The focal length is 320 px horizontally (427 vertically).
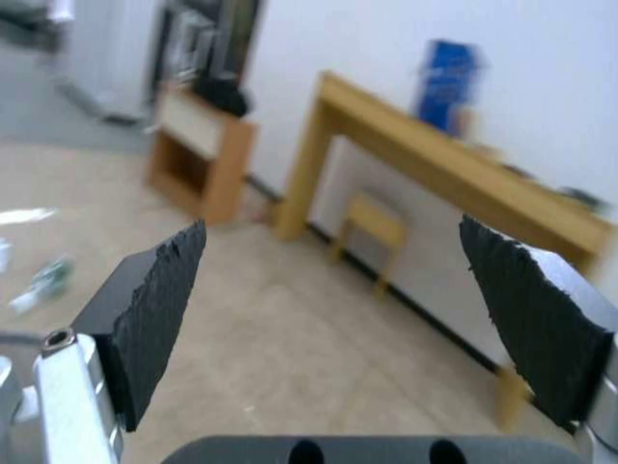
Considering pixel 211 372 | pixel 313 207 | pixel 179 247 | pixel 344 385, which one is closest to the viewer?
pixel 179 247

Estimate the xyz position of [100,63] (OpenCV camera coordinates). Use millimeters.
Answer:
(-1542, -932, 2306)

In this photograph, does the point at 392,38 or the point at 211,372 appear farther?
the point at 392,38

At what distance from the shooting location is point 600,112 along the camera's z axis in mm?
1565

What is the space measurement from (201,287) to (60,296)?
1.480ft

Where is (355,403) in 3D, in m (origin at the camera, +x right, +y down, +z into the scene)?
(0.169, 0.469, 1.143)

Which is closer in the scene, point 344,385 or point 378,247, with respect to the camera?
point 344,385

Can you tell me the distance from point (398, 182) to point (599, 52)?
107.8 cm

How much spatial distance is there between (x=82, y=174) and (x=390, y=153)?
1691 millimetres

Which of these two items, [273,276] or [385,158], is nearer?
[273,276]

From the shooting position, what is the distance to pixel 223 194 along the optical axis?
168.9cm

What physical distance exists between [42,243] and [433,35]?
2053 mm

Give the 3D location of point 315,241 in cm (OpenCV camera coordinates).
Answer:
(4.1, 4.9, 221.9)

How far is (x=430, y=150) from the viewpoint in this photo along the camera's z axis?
1545mm

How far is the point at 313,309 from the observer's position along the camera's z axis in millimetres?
1518

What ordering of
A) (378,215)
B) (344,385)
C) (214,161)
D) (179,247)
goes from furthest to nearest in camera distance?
(378,215) → (214,161) → (344,385) → (179,247)

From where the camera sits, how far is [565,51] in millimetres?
1606

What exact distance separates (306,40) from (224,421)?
2005 millimetres

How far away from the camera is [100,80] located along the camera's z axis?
231.6 centimetres

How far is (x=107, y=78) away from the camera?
2289 millimetres

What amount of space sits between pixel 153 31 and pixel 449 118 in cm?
228.3

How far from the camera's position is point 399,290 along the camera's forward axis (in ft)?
6.845

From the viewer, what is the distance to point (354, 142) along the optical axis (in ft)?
6.757
